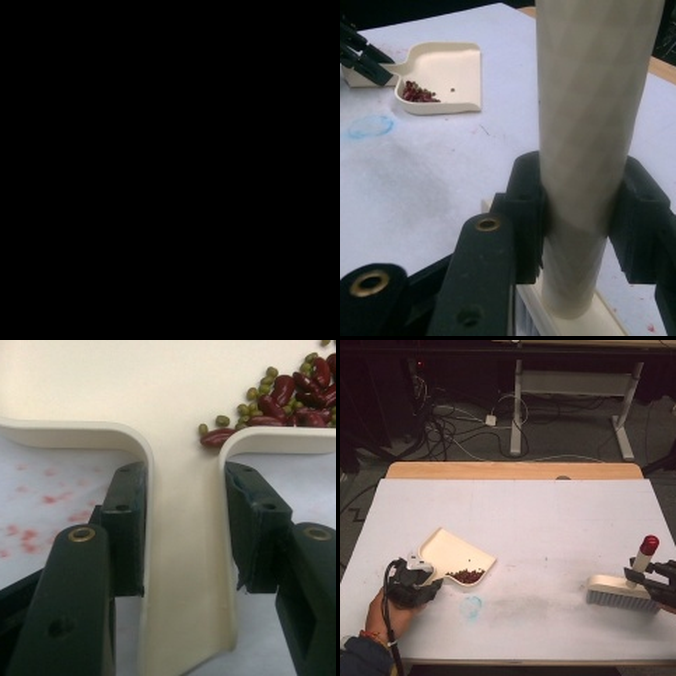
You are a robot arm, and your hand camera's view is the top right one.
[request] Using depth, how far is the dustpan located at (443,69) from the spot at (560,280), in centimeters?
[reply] About 42.8 centimeters.
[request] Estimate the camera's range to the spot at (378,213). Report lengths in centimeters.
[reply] The depth is 28.5 centimeters.
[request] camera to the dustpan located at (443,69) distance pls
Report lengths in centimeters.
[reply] The depth is 47.2 centimeters.
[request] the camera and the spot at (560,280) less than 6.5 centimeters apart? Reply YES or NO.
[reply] NO
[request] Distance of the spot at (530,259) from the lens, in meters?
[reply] It's about 0.079 meters away.
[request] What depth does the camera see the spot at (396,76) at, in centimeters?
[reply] Depth: 44.8 centimeters.
